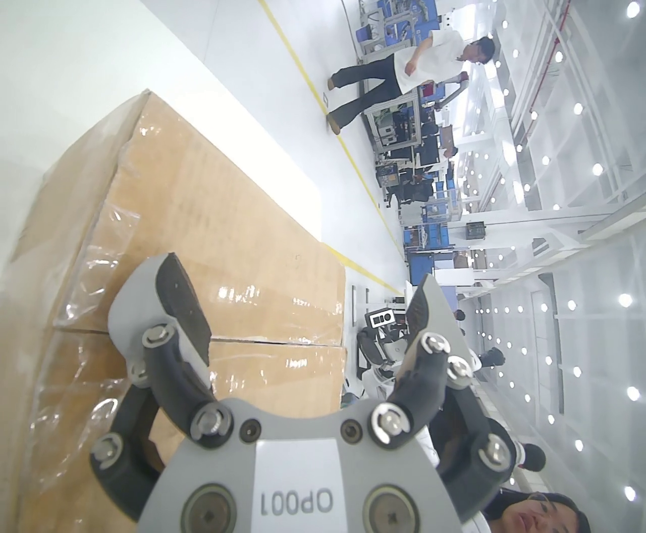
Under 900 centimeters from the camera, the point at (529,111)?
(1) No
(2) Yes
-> 2
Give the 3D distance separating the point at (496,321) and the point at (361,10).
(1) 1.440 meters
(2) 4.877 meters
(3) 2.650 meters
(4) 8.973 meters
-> 4
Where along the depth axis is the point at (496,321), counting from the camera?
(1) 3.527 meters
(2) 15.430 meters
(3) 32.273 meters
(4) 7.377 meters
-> 4
